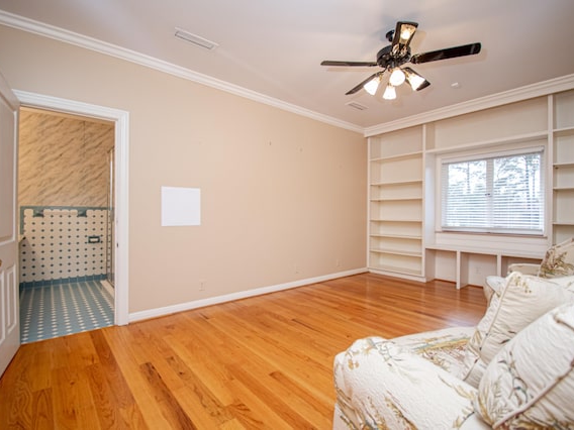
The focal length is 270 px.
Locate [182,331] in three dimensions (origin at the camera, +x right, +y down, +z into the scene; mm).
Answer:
(-1058, 1185, 2825)

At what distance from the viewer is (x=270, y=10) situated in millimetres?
2381

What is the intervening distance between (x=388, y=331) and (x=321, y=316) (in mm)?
774

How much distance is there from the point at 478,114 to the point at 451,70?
172cm

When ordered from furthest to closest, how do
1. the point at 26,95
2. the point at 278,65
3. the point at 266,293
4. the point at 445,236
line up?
the point at 445,236
the point at 266,293
the point at 278,65
the point at 26,95

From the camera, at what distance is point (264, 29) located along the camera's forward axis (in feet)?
8.64

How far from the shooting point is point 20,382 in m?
1.99

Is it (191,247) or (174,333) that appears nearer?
(174,333)

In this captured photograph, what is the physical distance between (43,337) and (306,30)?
385 centimetres

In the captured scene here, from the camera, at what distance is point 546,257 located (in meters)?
2.28

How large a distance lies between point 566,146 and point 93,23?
5.80m

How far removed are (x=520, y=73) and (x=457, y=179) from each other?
186 centimetres

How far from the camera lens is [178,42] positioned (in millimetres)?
2852

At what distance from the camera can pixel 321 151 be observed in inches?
193

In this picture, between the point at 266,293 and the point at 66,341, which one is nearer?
the point at 66,341

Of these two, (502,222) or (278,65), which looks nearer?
(278,65)

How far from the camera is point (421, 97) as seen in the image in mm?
4020

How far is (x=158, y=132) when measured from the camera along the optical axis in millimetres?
3218

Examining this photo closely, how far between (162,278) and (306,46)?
302 cm

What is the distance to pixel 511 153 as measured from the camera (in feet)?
13.7

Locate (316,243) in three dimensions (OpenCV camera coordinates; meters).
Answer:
(0.53, 0.51, 4.82)

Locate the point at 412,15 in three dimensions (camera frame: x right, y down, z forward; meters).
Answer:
(1.11, -1.76, 2.38)

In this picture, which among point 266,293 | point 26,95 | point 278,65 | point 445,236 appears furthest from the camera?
point 445,236
